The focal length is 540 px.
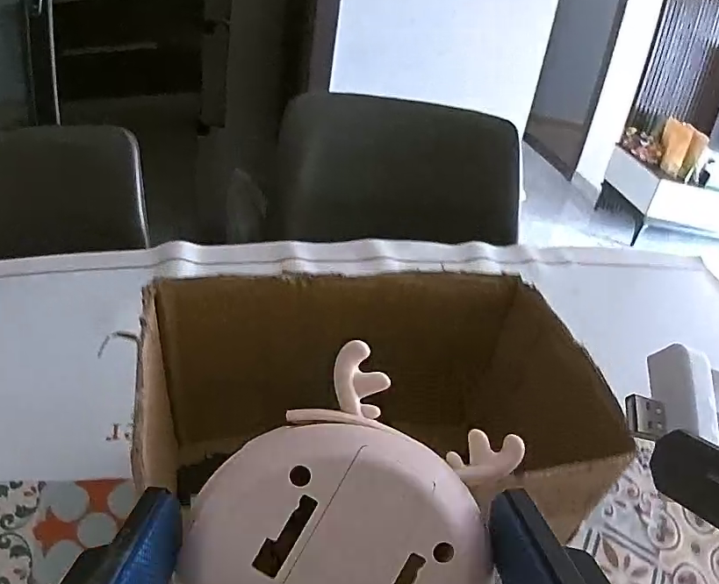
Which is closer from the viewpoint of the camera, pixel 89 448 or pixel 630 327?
pixel 89 448

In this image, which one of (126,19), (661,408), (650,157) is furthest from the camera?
(126,19)

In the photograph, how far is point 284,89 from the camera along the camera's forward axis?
1.472 metres

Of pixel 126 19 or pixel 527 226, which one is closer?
pixel 527 226

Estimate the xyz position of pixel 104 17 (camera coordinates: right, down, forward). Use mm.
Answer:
(-1427, -1632, 2579)

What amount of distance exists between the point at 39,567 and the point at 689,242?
3051 mm

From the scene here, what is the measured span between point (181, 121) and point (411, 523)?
2.995m

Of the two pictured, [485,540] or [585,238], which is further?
[585,238]

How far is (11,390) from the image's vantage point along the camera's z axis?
383 mm

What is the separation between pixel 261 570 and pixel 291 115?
717 mm

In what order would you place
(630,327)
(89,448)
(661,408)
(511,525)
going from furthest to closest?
(630,327)
(89,448)
(661,408)
(511,525)

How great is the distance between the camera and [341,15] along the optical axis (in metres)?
1.207

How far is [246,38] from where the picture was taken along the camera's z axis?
1.381 metres

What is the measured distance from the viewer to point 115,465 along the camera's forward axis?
13.72 inches

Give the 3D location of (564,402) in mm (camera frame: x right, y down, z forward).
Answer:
(122, 62, 299)

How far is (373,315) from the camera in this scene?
0.325 meters

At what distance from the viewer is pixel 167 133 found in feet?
8.512

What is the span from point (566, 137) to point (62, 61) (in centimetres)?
323.2

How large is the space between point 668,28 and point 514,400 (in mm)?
2688

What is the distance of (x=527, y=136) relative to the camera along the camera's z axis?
3.542 metres

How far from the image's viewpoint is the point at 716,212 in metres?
2.417

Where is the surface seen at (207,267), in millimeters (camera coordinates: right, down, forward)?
(-159, -28, 553)

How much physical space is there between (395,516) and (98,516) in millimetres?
304
